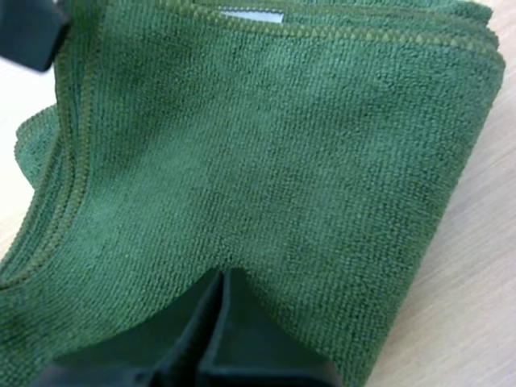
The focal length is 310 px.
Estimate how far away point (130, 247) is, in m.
0.121
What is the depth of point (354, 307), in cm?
10.0
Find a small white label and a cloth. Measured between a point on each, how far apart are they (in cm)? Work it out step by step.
Small white label: at (260, 16), depth ~ 13.1 cm
Cloth: at (294, 151), depth ~ 11.6 cm
Offset across the image ~ 6.0 cm
Depth offset = 13.1 - 11.6 = 1.5 cm
Straight-line distance = sqrt(offset across the image**2 + depth offset**2) = sqrt(6.0**2 + 1.5**2) = 6.2 cm
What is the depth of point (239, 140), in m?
0.122
